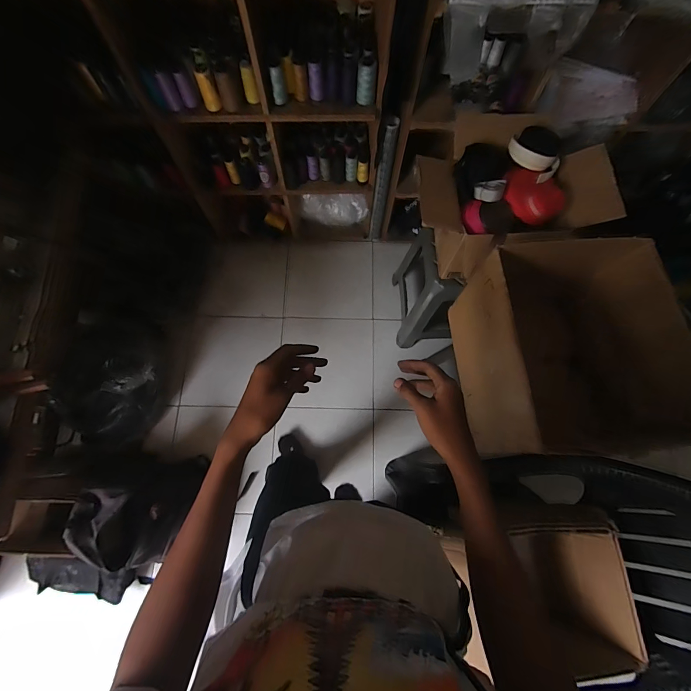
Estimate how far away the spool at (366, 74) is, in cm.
100.2
